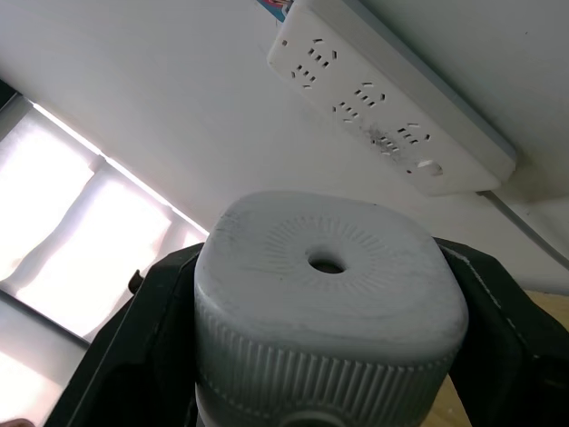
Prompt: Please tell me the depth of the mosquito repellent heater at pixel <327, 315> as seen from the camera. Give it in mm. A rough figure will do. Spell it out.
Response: Sixty-three millimetres

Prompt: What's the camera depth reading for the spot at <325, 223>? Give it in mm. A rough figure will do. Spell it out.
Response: Ninety-two millimetres

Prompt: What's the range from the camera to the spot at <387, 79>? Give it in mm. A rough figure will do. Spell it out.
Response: Two hundred seven millimetres

